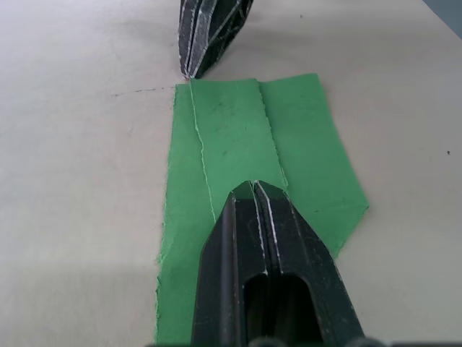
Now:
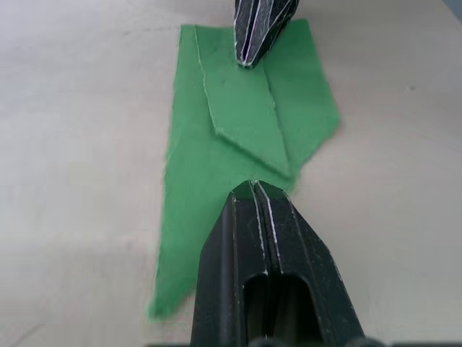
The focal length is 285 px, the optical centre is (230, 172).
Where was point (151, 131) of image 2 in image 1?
[144, 212]
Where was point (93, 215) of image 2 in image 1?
[74, 330]
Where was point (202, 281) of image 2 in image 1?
on the gripper
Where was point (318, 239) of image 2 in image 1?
on the gripper
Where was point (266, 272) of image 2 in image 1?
on the gripper
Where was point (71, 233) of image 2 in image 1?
out of view
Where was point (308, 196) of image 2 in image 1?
hidden
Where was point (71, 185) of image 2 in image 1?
[49, 287]
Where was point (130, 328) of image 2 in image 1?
out of view
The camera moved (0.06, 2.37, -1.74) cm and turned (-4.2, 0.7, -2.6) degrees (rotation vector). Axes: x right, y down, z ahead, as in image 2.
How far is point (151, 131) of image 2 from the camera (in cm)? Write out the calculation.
In image 1: (144, 212)
Lens distortion: small
With the camera's turn undone = (144, 212) rotated by (4.2, -0.7, 2.6) degrees = (140, 187)
Shift in y = 187 - 131 = 56 px
Pixels from centre = 187 - 172 = 15 px
Depth = (focal length × move down - pixels from centre × move ahead) / shift = (285 × 2.37 - 15 × (-1.74)) / 56 = (675.45 - (-26.1)) / 56 = 701.55 / 56 = 12.5 cm
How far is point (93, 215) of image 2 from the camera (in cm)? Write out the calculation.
In image 1: (74, 330)
Lens distortion: small
With the camera's turn undone = (74, 330) rotated by (4.2, -0.7, 2.6) degrees = (69, 298)
Shift in y = 298 - 215 = 83 px
Pixels from centre = 298 - 172 = 126 px
Depth = (focal length × move down - pixels from centre × move ahead) / shift = (285 × 2.37 - 126 × (-1.74)) / 83 = (675.45 - (-219.24)) / 83 = 894.69 / 83 = 10.8 cm
